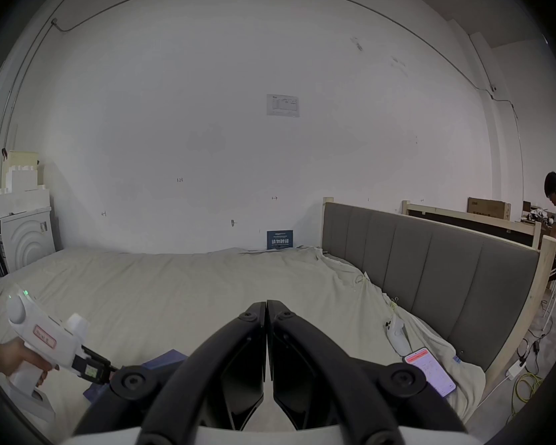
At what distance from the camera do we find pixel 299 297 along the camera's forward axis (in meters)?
0.631

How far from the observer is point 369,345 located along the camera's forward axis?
0.385 m

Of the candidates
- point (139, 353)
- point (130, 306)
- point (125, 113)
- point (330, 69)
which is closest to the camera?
point (139, 353)

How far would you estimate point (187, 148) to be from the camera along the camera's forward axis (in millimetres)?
1045

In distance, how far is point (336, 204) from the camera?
1.021 m

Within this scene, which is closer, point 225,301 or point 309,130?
point 225,301

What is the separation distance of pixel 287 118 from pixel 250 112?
0.248 metres

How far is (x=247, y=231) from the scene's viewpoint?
1.213 metres

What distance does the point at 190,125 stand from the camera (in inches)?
40.23

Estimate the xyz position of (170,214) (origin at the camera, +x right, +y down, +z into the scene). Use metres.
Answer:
(-0.688, -0.049, 1.088)

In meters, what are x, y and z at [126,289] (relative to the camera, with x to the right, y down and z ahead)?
(-0.612, 0.274, 0.572)

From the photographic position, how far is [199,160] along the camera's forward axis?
1.076 metres

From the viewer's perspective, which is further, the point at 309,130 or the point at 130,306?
the point at 309,130

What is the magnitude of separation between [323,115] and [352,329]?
129.0cm

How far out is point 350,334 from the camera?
0.431 m

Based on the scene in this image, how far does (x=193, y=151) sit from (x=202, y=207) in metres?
0.363

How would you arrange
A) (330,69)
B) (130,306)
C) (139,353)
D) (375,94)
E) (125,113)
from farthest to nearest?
(375,94) > (330,69) > (125,113) > (130,306) > (139,353)

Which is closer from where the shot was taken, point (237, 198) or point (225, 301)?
point (225, 301)

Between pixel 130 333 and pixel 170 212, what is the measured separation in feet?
2.827

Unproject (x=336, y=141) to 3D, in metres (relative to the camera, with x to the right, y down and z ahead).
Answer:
(0.422, -0.580, 1.237)

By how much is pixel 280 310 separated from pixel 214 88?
4.498 ft

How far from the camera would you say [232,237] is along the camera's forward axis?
1.197m

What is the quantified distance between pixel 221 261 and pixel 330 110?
1.251m
